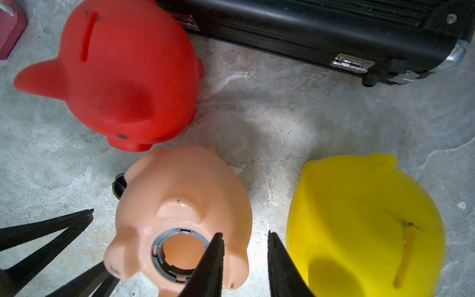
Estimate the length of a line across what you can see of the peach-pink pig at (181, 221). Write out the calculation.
Physical span ≈ 9.9 cm
Opposite edges: (115, 221), (251, 221)
Span in the image = 251 - 115 = 136 px
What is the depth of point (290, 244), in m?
0.138
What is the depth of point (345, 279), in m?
0.095
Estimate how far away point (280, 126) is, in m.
0.194
